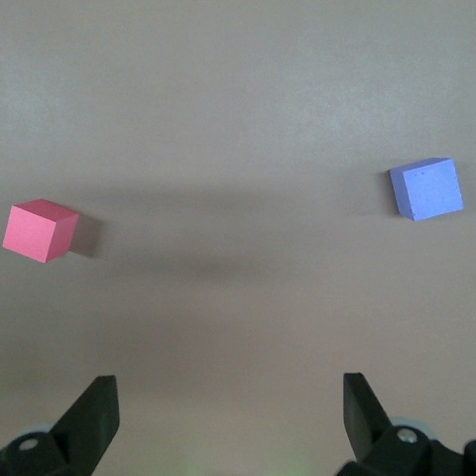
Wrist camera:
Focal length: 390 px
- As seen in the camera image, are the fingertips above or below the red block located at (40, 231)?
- Below.
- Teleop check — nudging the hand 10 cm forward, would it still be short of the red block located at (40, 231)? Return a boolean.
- True
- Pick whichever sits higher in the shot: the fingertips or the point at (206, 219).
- The point at (206, 219).
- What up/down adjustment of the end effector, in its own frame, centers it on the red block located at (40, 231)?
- Up 3.2 cm.
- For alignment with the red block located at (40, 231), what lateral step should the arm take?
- Left 26.3 cm.
